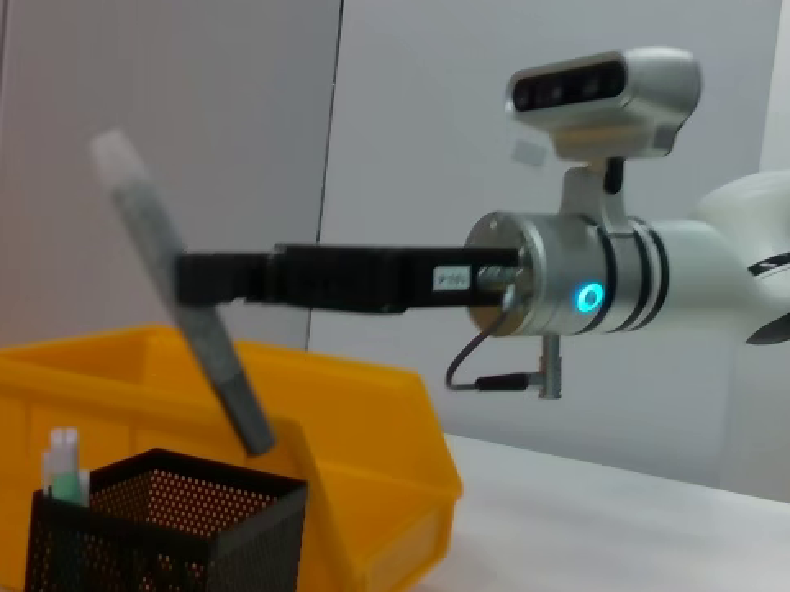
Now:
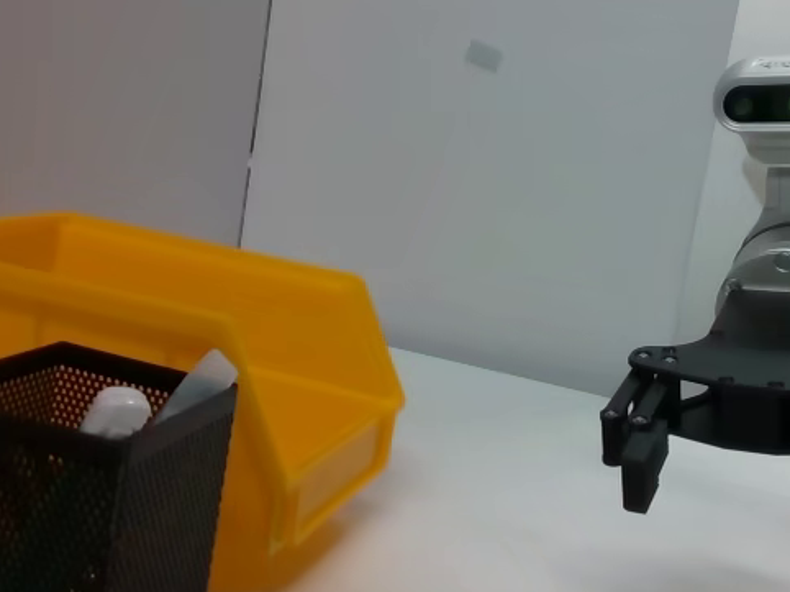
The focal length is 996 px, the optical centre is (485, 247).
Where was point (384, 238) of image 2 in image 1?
[443, 331]
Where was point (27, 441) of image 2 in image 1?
[130, 540]
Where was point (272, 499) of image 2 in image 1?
[343, 586]
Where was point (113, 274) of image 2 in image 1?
[195, 381]
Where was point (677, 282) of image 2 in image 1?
[728, 362]
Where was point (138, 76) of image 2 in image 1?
[212, 195]
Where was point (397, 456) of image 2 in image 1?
[460, 543]
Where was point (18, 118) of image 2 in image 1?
[108, 242]
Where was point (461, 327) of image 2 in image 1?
[520, 413]
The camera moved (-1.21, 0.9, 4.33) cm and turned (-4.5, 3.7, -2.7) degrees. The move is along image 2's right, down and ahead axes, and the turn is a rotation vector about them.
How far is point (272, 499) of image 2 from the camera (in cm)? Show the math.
In image 1: (343, 586)
Lens distortion: small
Corrected for the turn = (343, 586) rotated by (4.5, -3.7, 2.7) degrees = (267, 496)
Parallax in x = 267 - 272 = -5 px, too small to triangulate
Depth ≈ 39.4 cm
